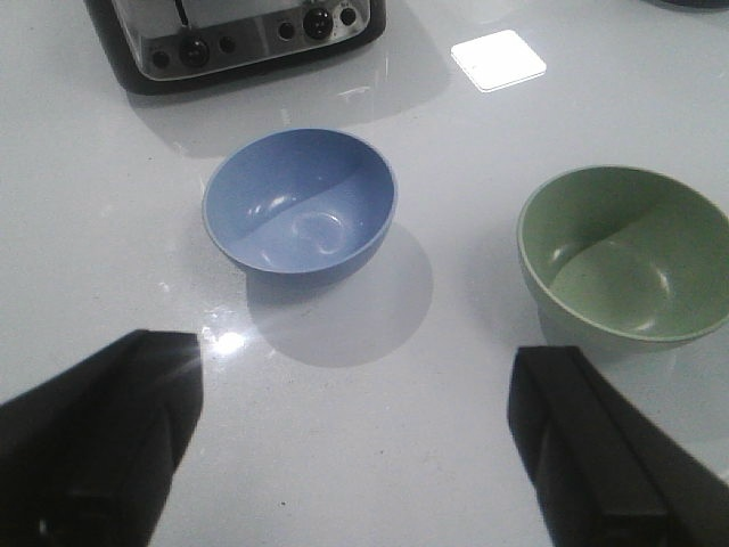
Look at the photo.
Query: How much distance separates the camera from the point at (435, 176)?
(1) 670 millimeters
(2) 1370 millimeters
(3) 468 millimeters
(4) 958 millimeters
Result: 3
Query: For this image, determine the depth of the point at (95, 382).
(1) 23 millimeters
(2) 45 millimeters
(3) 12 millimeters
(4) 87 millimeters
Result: 4
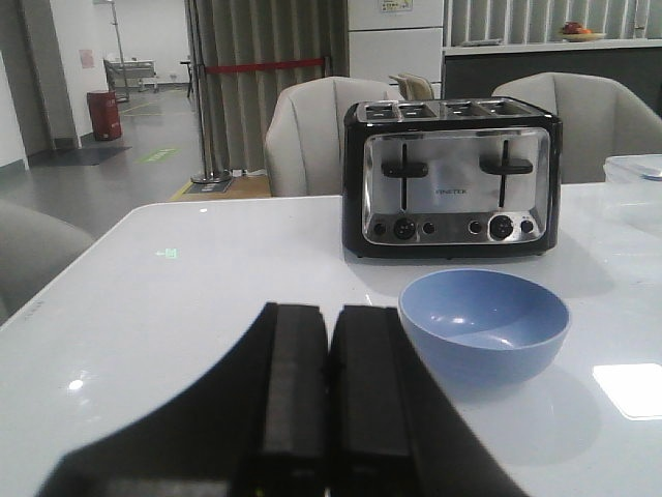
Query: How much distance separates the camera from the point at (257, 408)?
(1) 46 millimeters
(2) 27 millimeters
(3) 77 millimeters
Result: 3
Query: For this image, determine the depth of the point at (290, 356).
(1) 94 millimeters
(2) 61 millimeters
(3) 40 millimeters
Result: 1
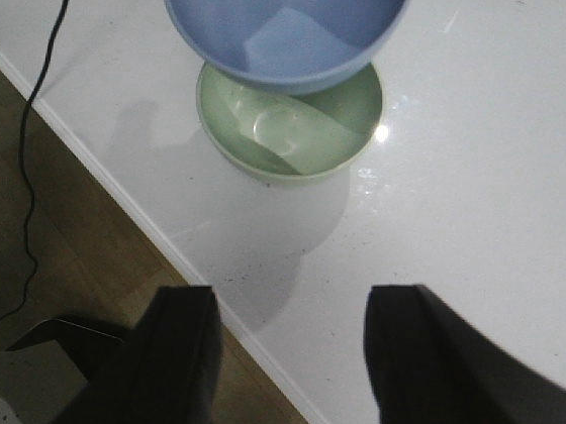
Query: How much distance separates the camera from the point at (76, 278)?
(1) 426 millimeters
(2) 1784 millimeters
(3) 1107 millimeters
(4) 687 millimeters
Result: 3
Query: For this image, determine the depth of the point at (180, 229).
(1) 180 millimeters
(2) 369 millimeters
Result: 2
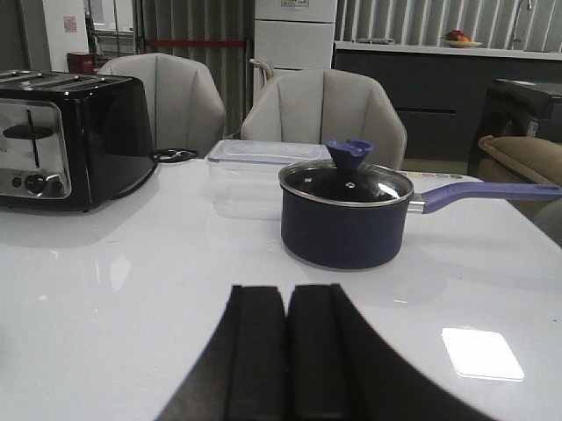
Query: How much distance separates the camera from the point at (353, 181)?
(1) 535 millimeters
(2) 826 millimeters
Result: 1
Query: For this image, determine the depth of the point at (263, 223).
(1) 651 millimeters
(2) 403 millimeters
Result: 1
